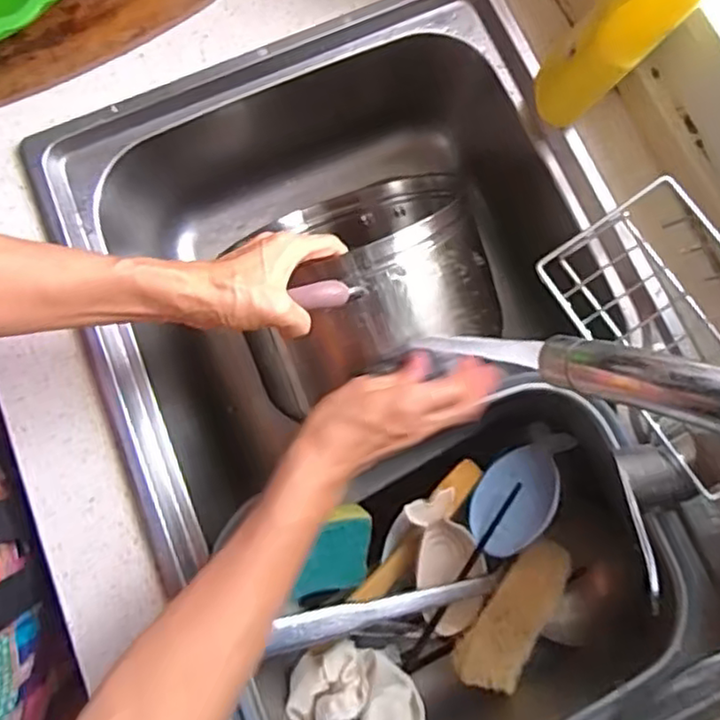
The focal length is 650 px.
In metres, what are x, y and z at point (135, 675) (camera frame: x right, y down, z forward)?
(-0.130, 0.173, 0.426)

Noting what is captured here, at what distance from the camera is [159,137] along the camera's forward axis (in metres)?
0.57

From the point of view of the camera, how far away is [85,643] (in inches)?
21.51

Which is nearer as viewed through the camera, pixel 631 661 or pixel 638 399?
pixel 638 399

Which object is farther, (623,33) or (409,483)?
(409,483)

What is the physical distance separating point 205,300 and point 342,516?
0.25 m

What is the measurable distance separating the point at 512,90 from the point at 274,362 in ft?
1.06

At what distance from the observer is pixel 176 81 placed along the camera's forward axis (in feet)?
1.79

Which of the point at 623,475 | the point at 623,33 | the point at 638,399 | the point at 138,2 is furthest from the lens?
the point at 138,2

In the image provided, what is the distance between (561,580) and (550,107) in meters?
0.41

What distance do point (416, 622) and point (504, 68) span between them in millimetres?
505

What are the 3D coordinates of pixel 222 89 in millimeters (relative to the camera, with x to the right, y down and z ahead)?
(-125, -247, 555)

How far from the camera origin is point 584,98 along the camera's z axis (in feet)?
1.60

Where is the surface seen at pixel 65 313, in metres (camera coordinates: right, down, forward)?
(-0.187, -0.033, 0.417)

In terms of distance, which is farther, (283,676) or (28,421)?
(283,676)

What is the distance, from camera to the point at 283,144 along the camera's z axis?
670 millimetres

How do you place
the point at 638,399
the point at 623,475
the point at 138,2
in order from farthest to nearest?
the point at 138,2 > the point at 623,475 > the point at 638,399

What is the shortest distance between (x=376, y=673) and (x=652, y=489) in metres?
0.27

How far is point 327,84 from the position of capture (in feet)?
1.92

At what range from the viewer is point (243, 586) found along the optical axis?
0.45 meters

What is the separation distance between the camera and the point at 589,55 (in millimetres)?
452

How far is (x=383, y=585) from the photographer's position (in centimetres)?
61.1

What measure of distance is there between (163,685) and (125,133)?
41.8 cm
